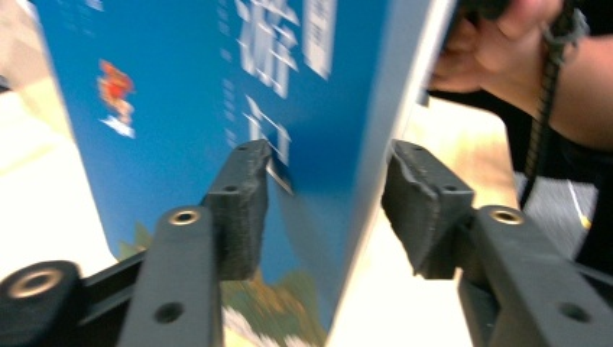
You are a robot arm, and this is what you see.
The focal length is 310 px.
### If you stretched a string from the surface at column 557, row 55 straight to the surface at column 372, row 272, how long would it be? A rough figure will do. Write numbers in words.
Two hundred seventeen millimetres

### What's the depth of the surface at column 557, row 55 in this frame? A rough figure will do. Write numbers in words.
Two hundred thirty-seven millimetres

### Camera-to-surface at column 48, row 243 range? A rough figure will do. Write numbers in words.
Two hundred thirty millimetres

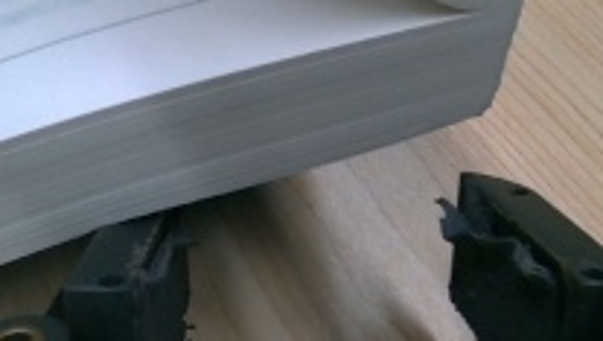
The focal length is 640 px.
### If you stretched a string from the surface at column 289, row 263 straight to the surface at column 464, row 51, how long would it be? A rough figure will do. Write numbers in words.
Fifty millimetres

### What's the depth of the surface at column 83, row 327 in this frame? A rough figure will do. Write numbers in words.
Sixty-four millimetres

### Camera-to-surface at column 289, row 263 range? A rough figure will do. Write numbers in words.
One hundred twenty-one millimetres

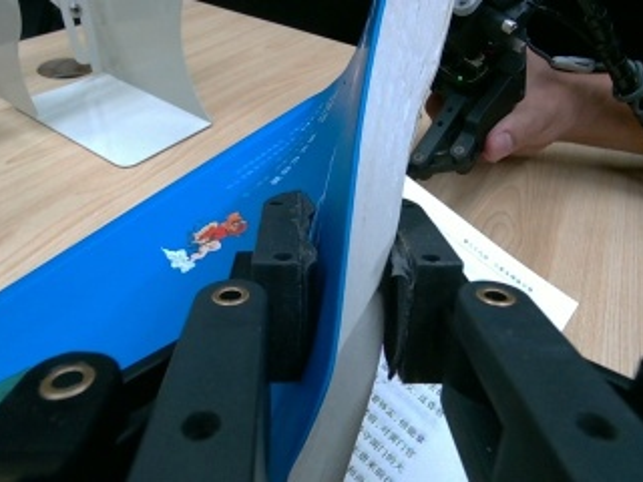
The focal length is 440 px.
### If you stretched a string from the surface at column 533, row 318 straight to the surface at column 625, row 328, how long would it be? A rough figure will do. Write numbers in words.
Two hundred fourteen millimetres

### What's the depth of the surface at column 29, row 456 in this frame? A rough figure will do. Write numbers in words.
Forty-six millimetres

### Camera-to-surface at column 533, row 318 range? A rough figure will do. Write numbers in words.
Seventy-one millimetres

